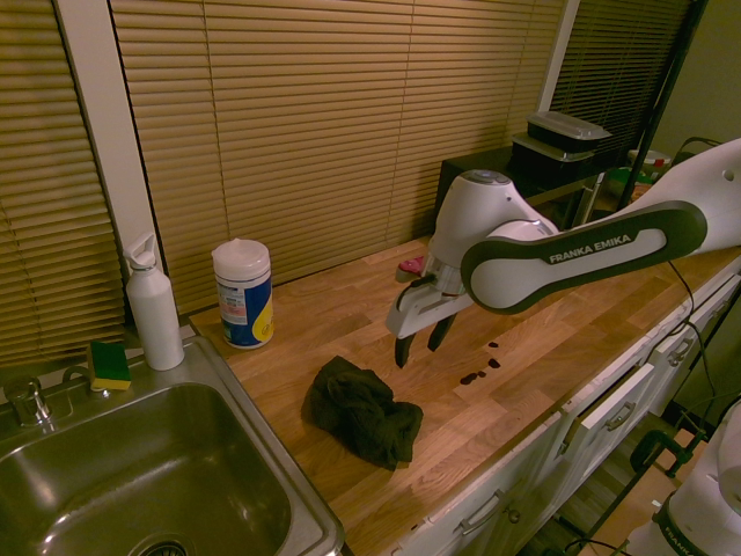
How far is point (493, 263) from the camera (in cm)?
55.2
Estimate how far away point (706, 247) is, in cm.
48.3
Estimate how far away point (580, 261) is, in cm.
51.3
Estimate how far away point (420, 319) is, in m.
0.719
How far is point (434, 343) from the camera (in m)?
0.857
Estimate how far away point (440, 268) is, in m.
0.690
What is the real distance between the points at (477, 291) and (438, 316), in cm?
19.0
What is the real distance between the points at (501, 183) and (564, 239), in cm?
14.0
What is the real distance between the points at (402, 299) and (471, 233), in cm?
13.8
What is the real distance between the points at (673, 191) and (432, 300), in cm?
34.1
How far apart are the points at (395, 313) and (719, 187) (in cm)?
42.1
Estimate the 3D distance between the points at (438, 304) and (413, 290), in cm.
7.2
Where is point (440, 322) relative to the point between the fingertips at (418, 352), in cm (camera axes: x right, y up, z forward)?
3.9, 5.5, -0.3
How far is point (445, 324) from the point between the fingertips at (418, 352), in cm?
7.0
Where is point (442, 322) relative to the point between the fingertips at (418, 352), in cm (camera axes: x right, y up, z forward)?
4.3, 5.5, -0.8
